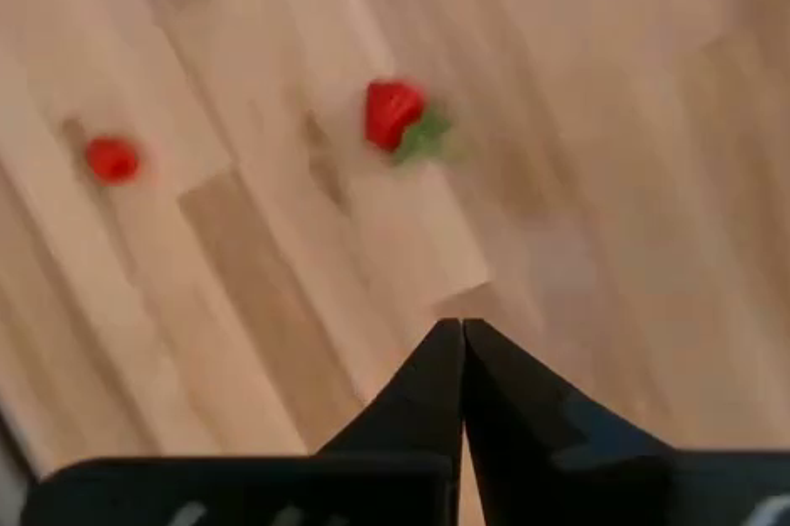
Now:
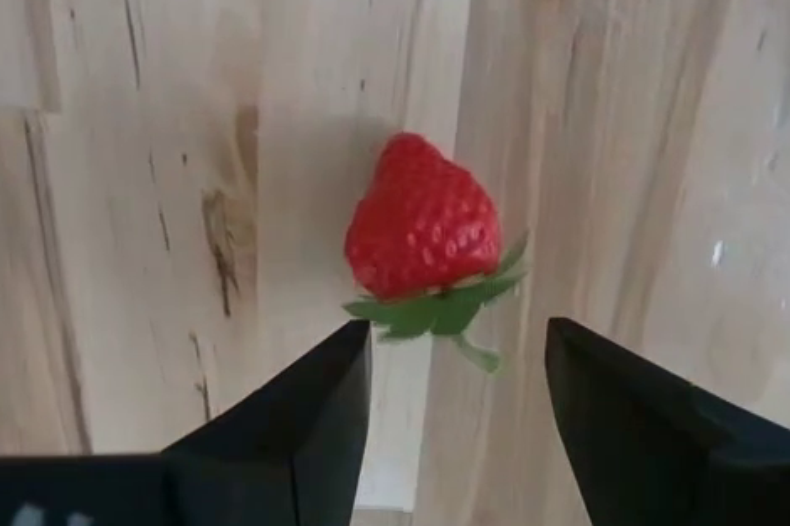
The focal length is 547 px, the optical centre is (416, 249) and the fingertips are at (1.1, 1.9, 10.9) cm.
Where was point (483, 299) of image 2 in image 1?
[439, 131]
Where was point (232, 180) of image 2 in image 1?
[319, 145]
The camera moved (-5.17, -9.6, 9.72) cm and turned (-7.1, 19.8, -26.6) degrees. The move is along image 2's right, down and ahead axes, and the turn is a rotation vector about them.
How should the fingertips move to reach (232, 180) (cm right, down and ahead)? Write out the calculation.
In image 1: (319, 145)
Lens distortion: small
Corrected for the turn = (319, 145) rotated by (7.1, -19.8, 26.6) degrees = (189, -28)
Disparity in y = -28 - 180 = -208 px
Pixels from centre = -28 - 249 = -277 px
Depth = (focal length * move down - pixels from centre * move ahead) / disparity = (547 * (-9.6) - (-277) * 9.72) / (-208) = (-5251.2 - (-2692.44)) / (-208) = -2558.76 / (-208) = 12.3 cm
Right of the camera = (x - centre x) * depth / focal length = (232 - 416) * 12.3 / 547 = -4.1 cm
Down from the camera = (y - centre y) * depth / focal length = (180 - 249) * 12.3 / 547 = -1.6 cm
Offset = (right, down, depth) - fingertips = (-4.1, -1.6, 12.3) - (1.1, 1.9, 10.9) = (-5.2, -3.5, 1.4) cm
Between the fingers? no
